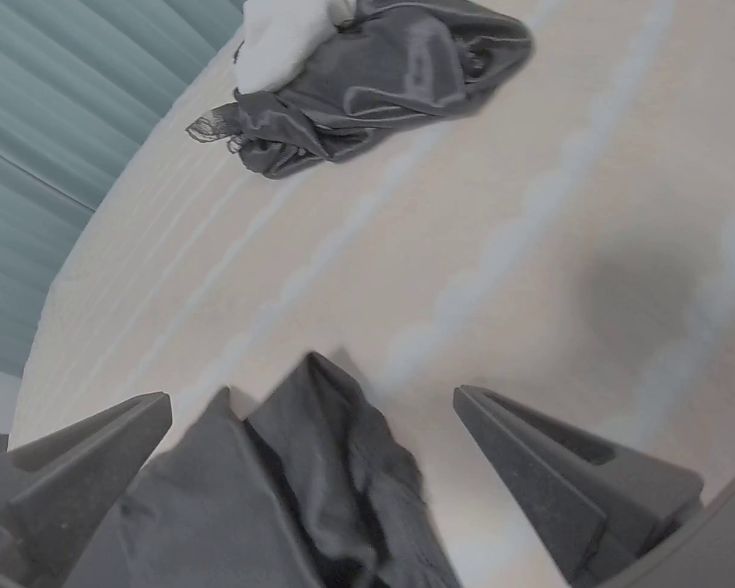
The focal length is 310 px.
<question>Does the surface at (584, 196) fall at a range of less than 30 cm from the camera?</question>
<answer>yes</answer>
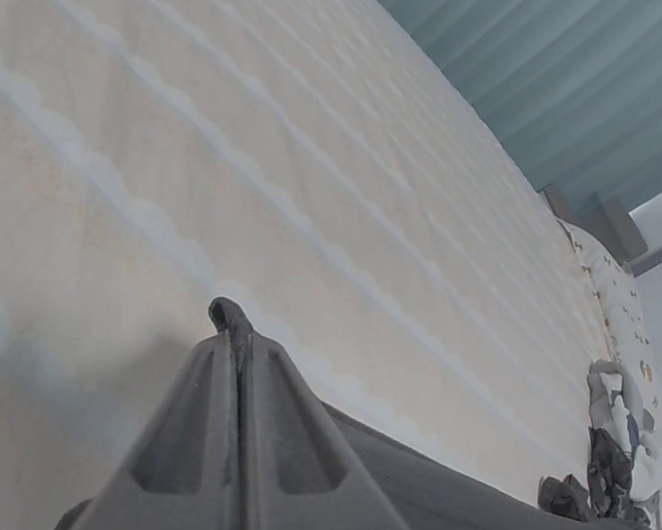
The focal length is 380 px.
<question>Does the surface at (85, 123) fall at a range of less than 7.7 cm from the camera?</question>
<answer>no</answer>
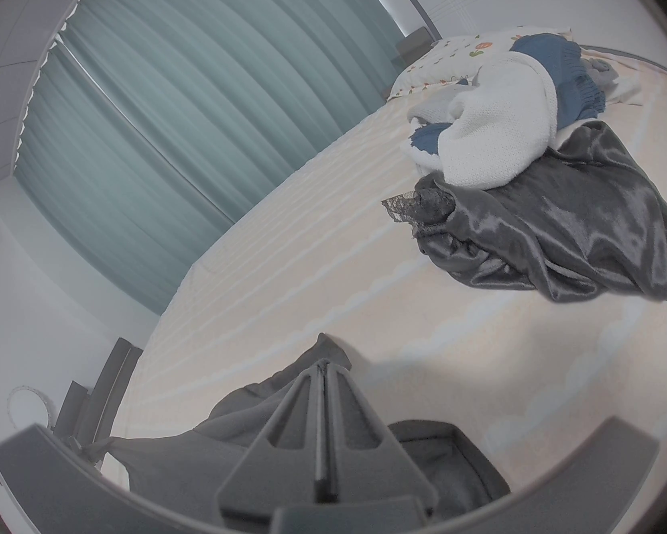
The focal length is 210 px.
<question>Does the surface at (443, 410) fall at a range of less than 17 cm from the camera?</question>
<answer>yes</answer>
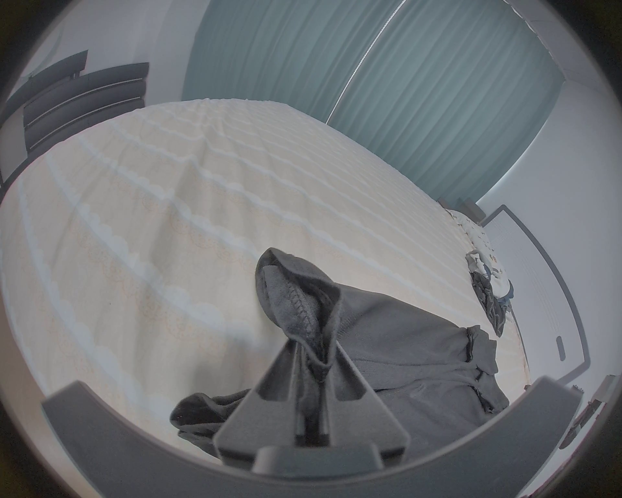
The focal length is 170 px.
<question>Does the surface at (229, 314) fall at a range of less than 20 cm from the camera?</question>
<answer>yes</answer>
